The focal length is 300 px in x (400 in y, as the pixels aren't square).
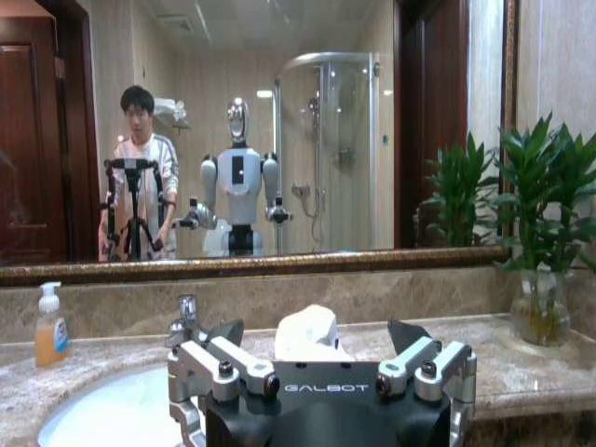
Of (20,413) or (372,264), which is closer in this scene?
(20,413)

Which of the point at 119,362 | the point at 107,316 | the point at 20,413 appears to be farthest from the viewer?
the point at 107,316

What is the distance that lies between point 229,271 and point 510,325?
0.879 meters

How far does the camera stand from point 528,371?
725 mm

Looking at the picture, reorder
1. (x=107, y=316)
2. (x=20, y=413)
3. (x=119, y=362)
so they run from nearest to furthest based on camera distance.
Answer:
(x=20, y=413) < (x=119, y=362) < (x=107, y=316)

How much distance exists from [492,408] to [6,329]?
1.276 meters

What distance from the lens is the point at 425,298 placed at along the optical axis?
985 millimetres

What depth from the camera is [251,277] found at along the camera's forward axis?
0.923 metres

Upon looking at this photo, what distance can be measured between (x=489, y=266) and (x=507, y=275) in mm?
65

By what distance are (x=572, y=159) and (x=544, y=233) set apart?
15.5 centimetres

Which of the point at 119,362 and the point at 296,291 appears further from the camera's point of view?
the point at 296,291

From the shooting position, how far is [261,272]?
924 millimetres

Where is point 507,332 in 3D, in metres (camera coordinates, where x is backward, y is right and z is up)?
(-0.898, 0.619, -0.234)

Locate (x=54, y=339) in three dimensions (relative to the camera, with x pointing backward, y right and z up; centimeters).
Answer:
(-77.5, -63.7, -21.4)

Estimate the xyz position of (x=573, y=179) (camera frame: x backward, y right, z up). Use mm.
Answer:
(-775, 701, 96)

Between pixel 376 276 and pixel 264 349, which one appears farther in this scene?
pixel 376 276

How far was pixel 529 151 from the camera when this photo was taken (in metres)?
0.810

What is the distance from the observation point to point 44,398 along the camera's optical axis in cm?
64.6

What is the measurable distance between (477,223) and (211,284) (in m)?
0.939

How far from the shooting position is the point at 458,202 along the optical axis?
1.114m

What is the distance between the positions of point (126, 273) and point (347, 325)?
26.83 inches

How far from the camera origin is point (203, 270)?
2.958 ft

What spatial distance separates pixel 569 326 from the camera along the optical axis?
32.01 inches
